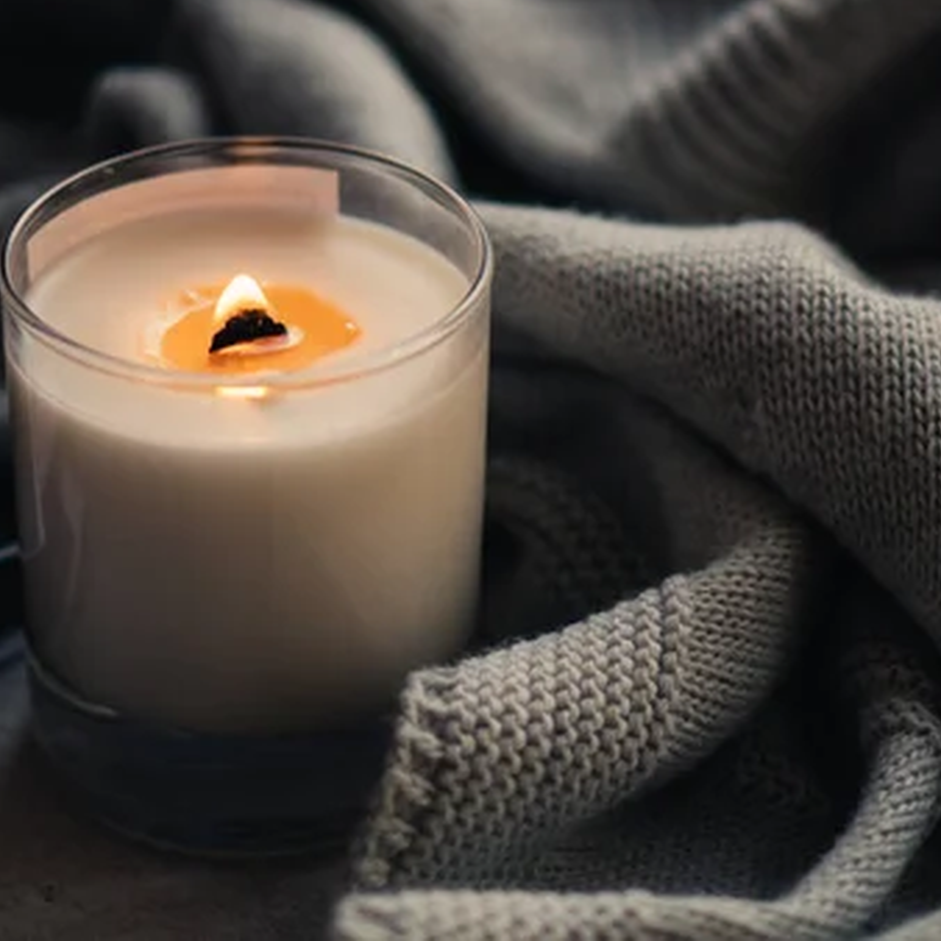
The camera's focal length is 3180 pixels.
> Is the glass rim nearer than 20 centimeters to the camera or not? Answer in JSON.
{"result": false}
> Which is the closer of the two, the spot at (669, 18) or the glass candle holder? Answer in JSON.
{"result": "glass candle holder"}
> How far away from the viewer does the spot at (705, 691) sit? (in cm) Answer in JSON.
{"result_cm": 50}
> Check whether the distance from the camera to the spot at (391, 510) exceeds 60 centimeters. Answer in JSON.
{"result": false}
> How far off is the glass candle holder at pixel (240, 474) from the glass rim at pixel (257, 157)? (in cm) Answer in JSON.
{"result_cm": 8}
> Distance, the spot at (560, 474) to the spot at (669, 18)? (in cm) Answer in JSON.
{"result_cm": 13}
